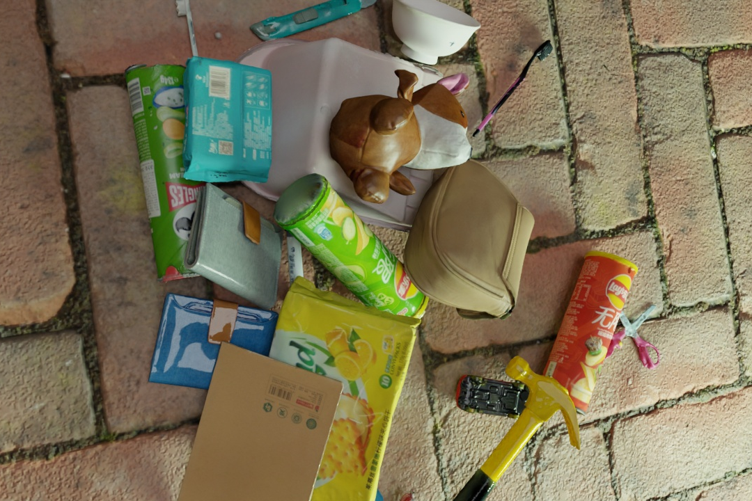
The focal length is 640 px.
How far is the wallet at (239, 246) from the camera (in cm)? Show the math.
Edge pixels: (205, 184), (272, 307)
Actual size ≈ 15.5 cm
Apparent size = √((272 − 205)² + (307 − 184)²) = 140 px
Depth = focal length × actual size / apparent size = 640 × 15.5 / 140 = 70.9 cm
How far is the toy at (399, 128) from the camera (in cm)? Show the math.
Edge pixels: (329, 147), (471, 148)
Actual size ≈ 16.1 cm
Apparent size = √((471 − 329)² + (148 − 147)²) = 142 px
Depth = focal length × actual size / apparent size = 640 × 16.1 / 142 = 72.6 cm
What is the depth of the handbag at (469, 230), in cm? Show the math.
Edge pixels: (485, 166), (440, 303)
Actual size ≈ 17.7 cm
Apparent size = √((485 − 440)² + (303 − 166)²) = 144 px
Depth = focal length × actual size / apparent size = 640 × 17.7 / 144 = 78.7 cm
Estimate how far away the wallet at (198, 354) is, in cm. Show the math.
Edge pixels: (157, 335), (268, 355)
Actual size ≈ 13.0 cm
Apparent size = √((268 − 157)² + (355 − 335)²) = 113 px
Depth = focal length × actual size / apparent size = 640 × 13.0 / 113 = 73.6 cm
